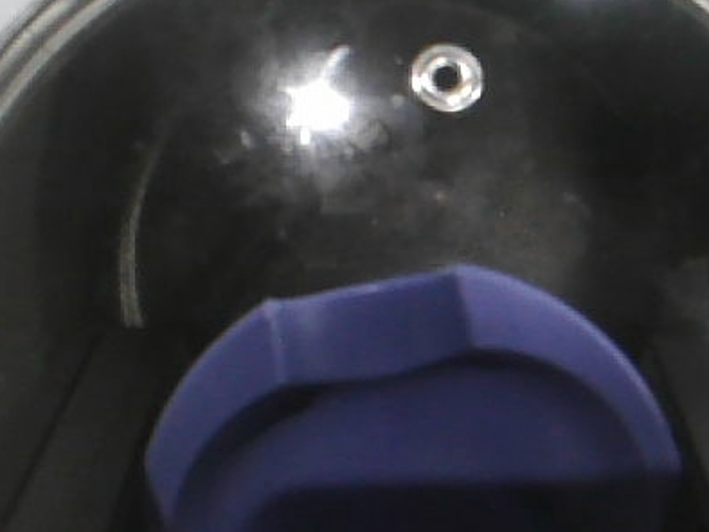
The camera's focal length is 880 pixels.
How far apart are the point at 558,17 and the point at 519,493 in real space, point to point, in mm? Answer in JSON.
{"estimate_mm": 92}
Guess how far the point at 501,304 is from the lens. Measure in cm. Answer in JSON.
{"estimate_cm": 8.6}
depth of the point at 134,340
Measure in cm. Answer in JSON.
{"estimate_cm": 10.6}
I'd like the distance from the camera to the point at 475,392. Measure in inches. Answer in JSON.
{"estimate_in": 3.5}
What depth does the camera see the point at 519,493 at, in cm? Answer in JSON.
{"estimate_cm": 8.9}
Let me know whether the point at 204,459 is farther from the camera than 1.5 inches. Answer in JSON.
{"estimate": true}
